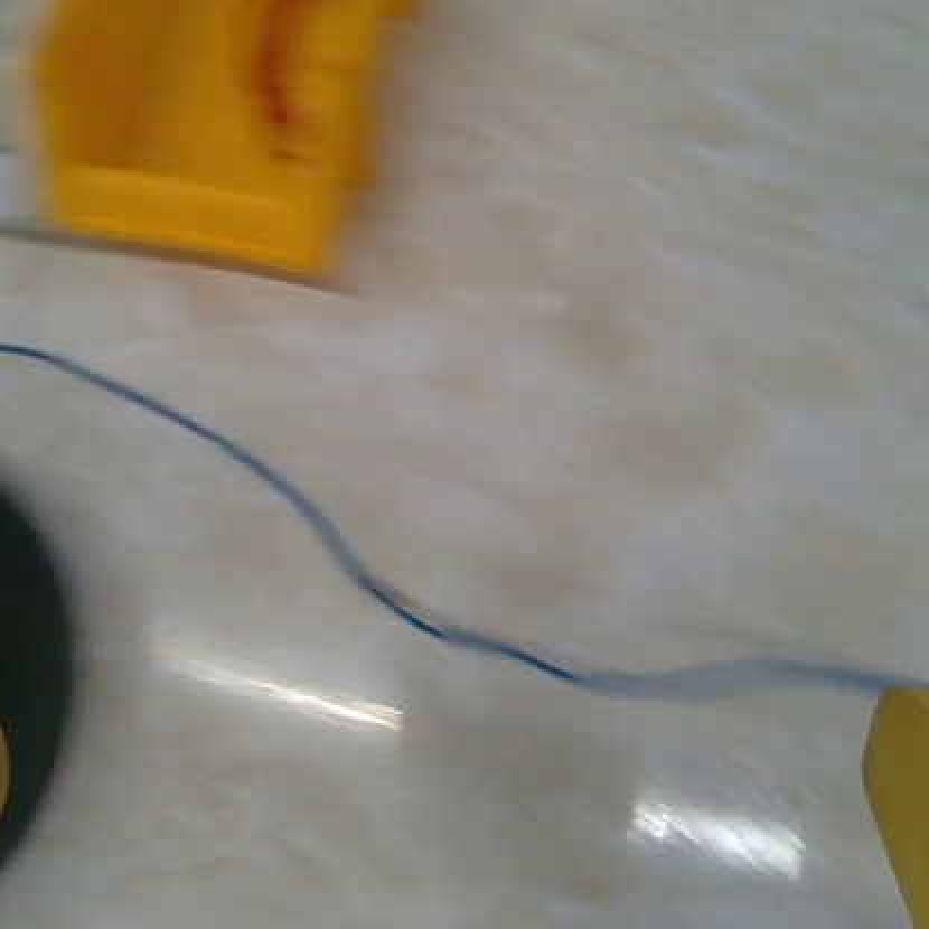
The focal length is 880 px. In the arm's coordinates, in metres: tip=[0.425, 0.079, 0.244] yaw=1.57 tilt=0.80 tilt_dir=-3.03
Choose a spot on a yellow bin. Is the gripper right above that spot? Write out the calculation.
Yellow bin: at (209, 54)
Where the gripper would land: (506, 720)
Offset right in the picture ≈ -0.125 m
Offset up in the picture ≈ 0.287 m
Picture right, in the arm's axes = (cos(yaw), sin(yaw)) = (cos(1.57), sin(1.57)) = (0.001, 1.000)
Picture up, in the arm's axes = (-sin(yaw), cos(yaw)) = (-1.000, 0.001)
Move = offset right × picture right + offset up × picture up = -0.125 × (0.001, 1.000) + 0.287 × (-1.000, 0.001) = (-0.287, -0.125) m
Target = tip + move = (0.425, 0.079) + (-0.287, -0.125) = (0.138, -0.046) m
Length of the move = √((-0.287)² + (-0.125)²) = 0.313 m
Lined up (within 0.02 m)? 0.313 ≥ 0.02, so no
